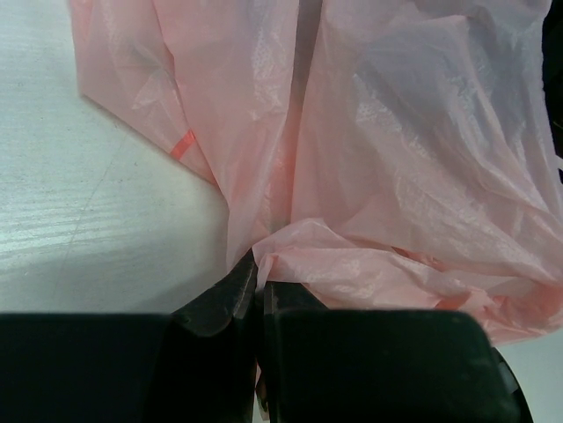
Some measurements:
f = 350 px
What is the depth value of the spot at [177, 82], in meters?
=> Roughly 0.160 meters
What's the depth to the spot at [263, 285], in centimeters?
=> Roughly 10.5 centimeters
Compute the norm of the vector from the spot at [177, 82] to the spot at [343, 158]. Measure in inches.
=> Roughly 3.4 inches
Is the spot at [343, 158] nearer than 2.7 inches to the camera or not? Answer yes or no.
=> No
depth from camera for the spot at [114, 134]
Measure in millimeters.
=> Roughly 148 millimeters
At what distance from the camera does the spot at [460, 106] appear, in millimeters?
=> Roughly 158 millimeters
